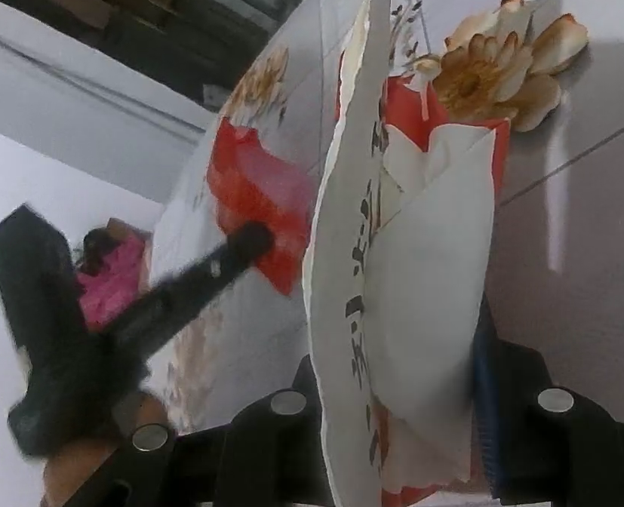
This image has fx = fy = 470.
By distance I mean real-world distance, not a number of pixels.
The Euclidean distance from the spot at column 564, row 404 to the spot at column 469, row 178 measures 5.9 centimeters.
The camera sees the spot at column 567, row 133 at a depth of 15.6 centimeters.
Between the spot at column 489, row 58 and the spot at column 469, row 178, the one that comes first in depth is the spot at column 469, row 178.
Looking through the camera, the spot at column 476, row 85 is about 20.2 centimeters away.
